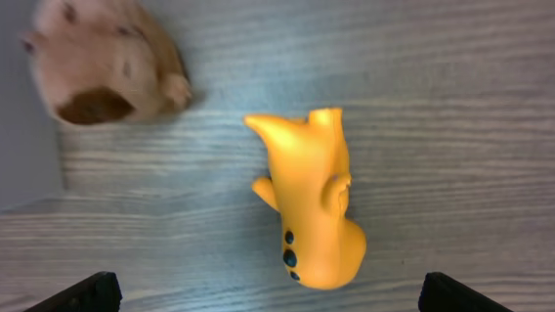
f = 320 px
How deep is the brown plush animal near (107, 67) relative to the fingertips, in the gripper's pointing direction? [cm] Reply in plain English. Along the tool axis, the brown plush animal near (107, 67) sits beyond the tool tip by 11.6 centimetres.
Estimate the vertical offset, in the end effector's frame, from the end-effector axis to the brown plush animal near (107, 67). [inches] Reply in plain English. The gripper's vertical error to the brown plush animal near (107, 67), expressed in its own frame, is 2.0 inches up.
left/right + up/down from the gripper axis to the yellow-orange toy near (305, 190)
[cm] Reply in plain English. To line the gripper up with the yellow-orange toy near (305, 190) in its own frame, it should move 2.8 centimetres right and 3.2 centimetres down.
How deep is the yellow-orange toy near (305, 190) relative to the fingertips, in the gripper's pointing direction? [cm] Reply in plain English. Along the tool axis, the yellow-orange toy near (305, 190) sits beyond the tool tip by 12.9 centimetres.
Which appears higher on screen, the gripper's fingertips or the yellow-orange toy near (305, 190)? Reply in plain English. In the 2D image, the yellow-orange toy near (305, 190) appears higher than the gripper's fingertips.
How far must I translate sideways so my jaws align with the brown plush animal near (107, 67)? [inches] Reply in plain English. Compared with the fingertips, the brown plush animal near (107, 67) sits off to the side by 3.5 inches left.
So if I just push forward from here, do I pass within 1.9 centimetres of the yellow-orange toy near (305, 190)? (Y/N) N
